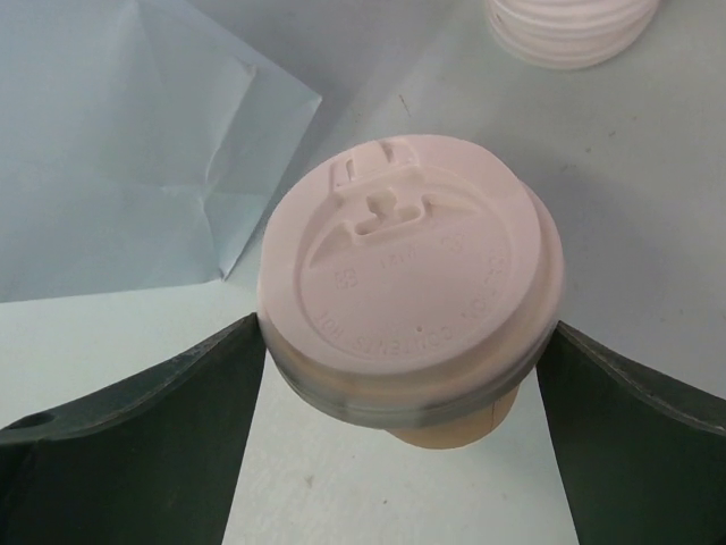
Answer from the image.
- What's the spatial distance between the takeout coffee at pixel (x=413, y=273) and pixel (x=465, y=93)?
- 18.5 centimetres
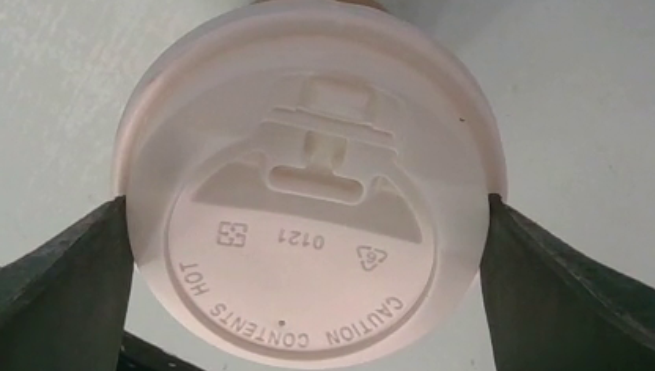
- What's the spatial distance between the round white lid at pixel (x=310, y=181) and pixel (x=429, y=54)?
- 3.6 centimetres
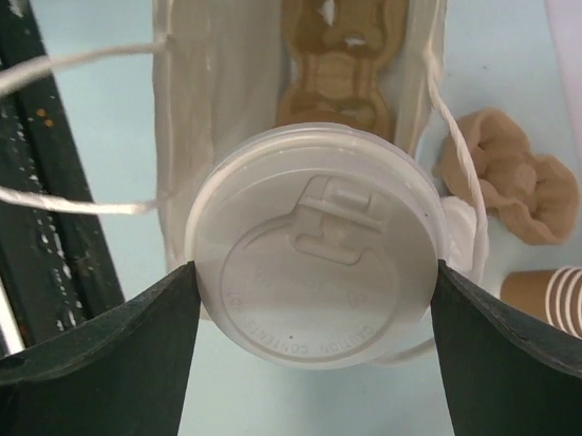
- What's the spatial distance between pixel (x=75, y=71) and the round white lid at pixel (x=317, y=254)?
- 36.3 centimetres
